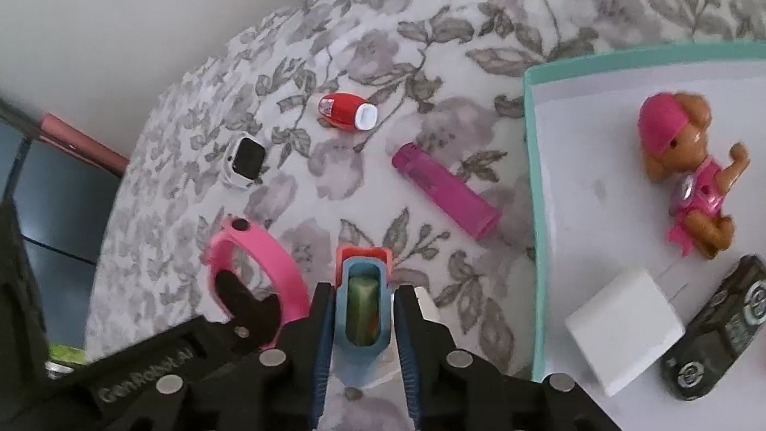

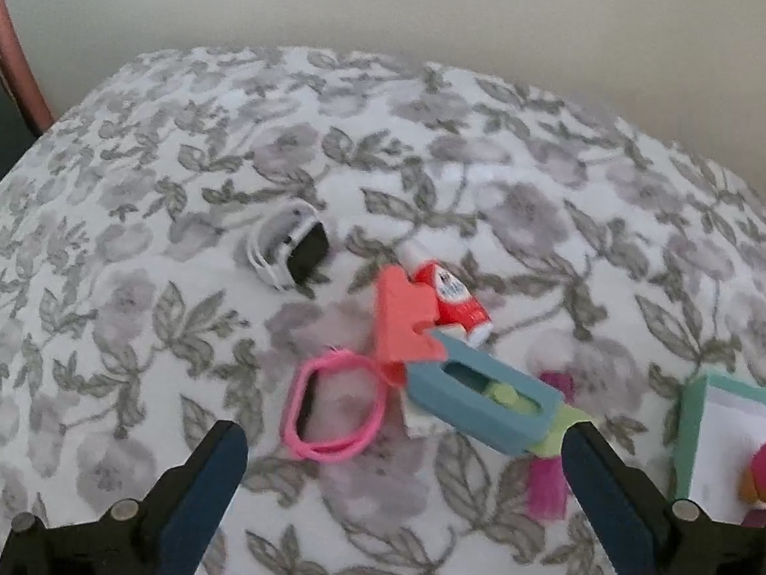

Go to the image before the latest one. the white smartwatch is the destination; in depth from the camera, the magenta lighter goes farther
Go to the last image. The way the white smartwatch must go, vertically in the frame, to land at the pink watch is down.
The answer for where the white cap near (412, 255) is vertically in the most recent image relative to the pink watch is up.
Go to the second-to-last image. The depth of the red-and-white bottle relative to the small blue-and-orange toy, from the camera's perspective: farther.
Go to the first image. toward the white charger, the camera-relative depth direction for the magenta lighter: closer
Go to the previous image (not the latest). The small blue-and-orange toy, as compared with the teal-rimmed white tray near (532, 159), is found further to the left in the image.
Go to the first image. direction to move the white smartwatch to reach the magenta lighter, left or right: right
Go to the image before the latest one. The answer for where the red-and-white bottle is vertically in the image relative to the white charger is up.
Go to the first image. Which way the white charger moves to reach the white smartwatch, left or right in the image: left.
